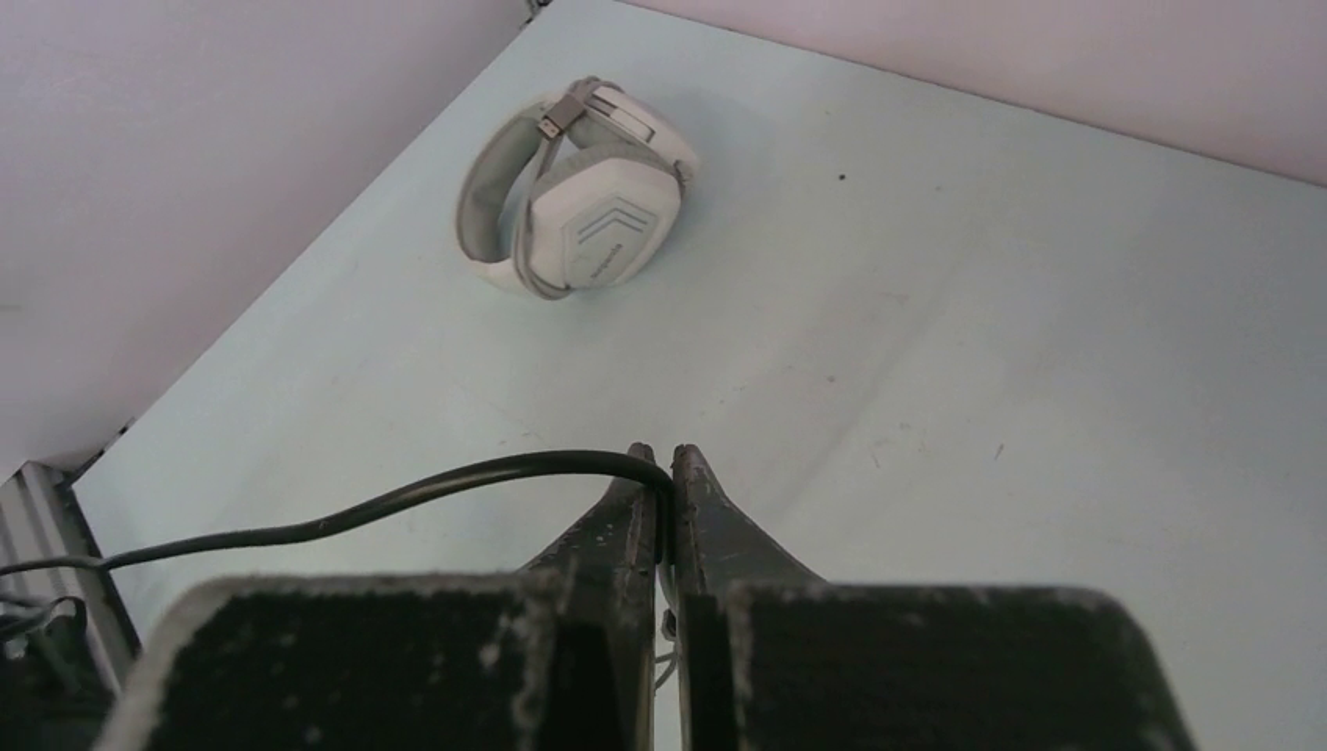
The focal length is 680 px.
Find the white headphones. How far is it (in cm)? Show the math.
Location: (596, 212)
Edges: (507, 288), (637, 102)
Span in pixels = √((637 − 507)² + (288 − 102)²) = 227 px
Real span ≈ 16.0 cm
Depth = focal length × real span ÷ span in pixels = 680 × 16.0 ÷ 227 = 47.9 cm
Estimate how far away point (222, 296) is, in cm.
70.9
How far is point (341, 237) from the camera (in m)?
0.66
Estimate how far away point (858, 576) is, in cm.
36.7
